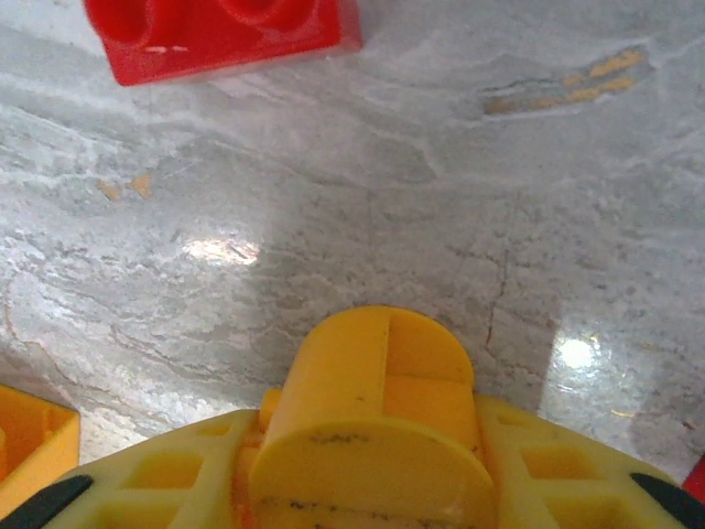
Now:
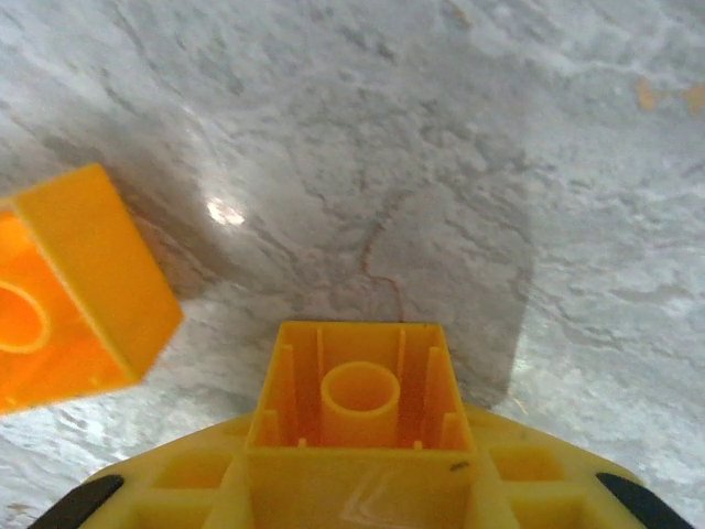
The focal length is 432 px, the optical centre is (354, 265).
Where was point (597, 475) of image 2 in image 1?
on the gripper
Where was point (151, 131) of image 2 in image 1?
out of view
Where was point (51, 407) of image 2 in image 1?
out of view
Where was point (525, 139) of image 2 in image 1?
[56, 233]
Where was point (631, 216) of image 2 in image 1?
[158, 275]
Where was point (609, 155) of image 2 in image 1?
[114, 235]
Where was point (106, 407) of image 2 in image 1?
out of view
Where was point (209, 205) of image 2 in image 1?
out of view
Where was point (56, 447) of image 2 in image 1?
out of view
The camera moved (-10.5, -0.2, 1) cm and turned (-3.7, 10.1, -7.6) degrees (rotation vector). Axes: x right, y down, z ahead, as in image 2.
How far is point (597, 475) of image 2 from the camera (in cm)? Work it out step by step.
Match in image 1: it moves with the camera, so can't triangulate
Depth ≈ 6.2 cm
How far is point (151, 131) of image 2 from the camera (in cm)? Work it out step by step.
Match in image 1: out of view, so can't triangulate
Depth ≈ 7.1 cm
